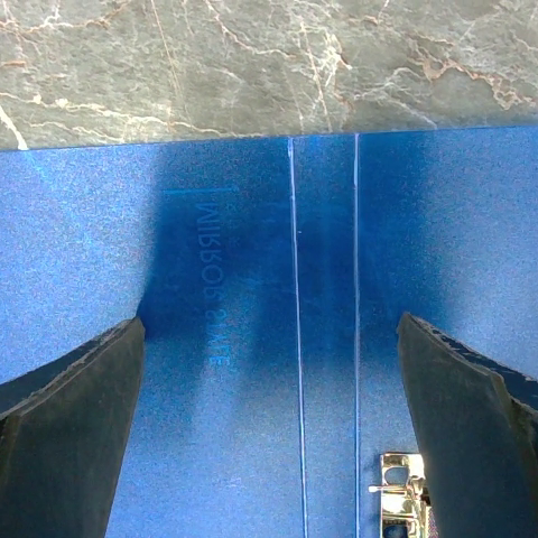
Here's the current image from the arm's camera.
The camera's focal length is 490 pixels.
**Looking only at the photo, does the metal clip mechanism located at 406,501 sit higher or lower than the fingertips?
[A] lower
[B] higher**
A

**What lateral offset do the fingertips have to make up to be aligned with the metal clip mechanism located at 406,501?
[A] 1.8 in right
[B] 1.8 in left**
A

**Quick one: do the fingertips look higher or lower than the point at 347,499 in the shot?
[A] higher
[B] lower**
A

